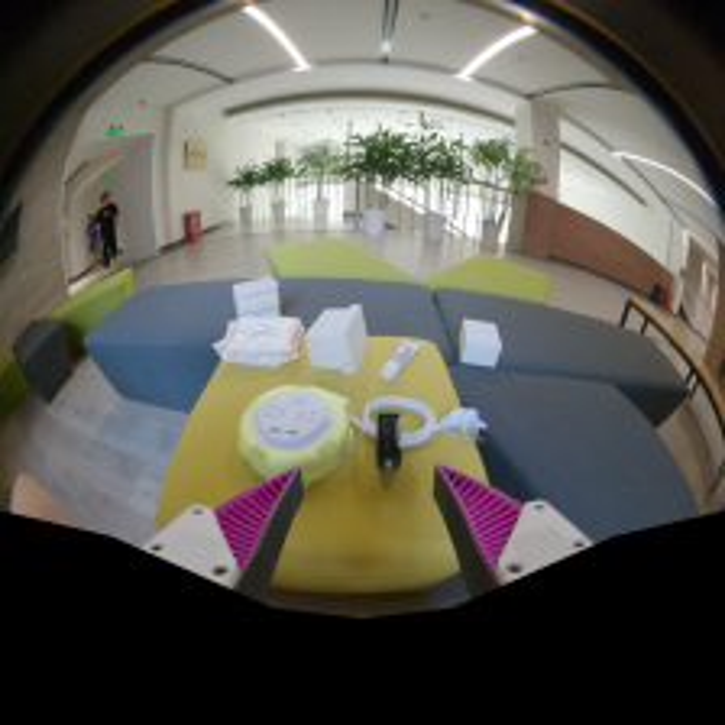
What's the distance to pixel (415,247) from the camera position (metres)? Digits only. 3.550
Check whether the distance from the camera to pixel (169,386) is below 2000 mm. Yep
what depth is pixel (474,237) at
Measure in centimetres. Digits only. 473.7
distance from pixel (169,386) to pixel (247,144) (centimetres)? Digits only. 752.5
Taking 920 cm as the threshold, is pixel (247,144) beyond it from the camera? Nope
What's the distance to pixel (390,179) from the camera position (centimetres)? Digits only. 342.2
